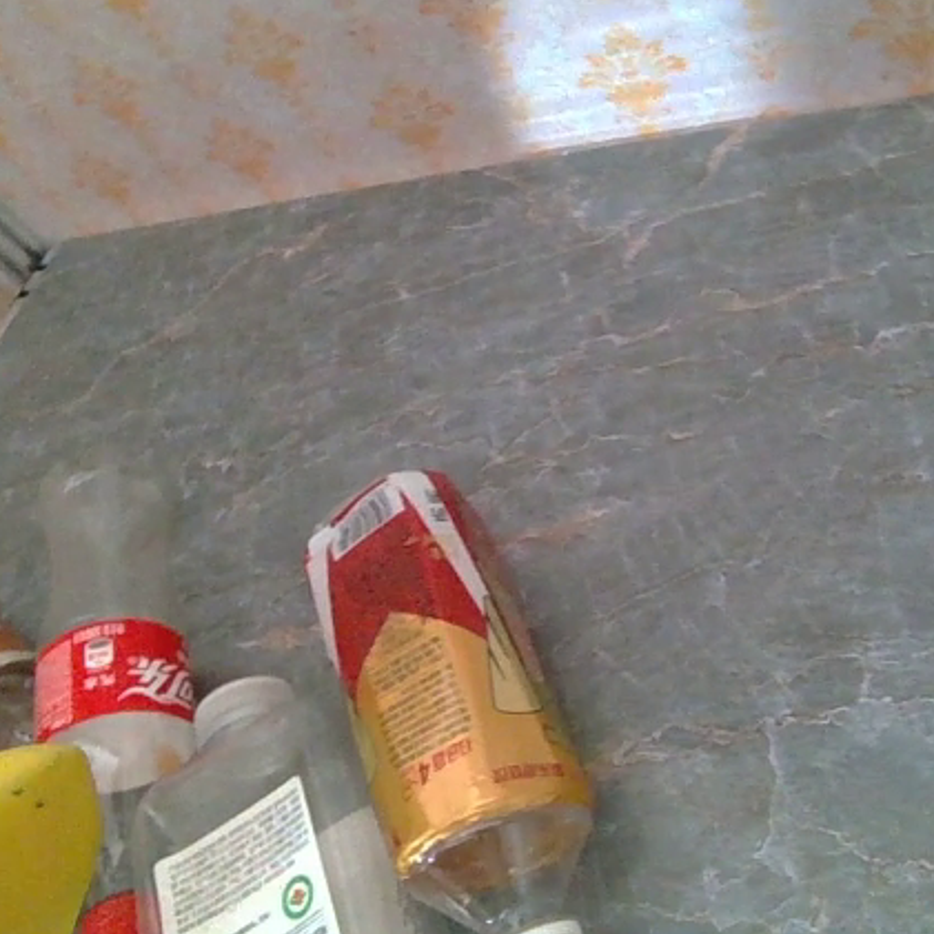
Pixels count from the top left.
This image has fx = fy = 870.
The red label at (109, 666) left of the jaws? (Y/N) Y.
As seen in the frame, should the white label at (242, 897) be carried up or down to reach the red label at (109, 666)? Up.
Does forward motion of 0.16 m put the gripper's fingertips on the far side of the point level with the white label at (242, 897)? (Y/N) Y.
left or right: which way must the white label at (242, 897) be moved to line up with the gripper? Right.
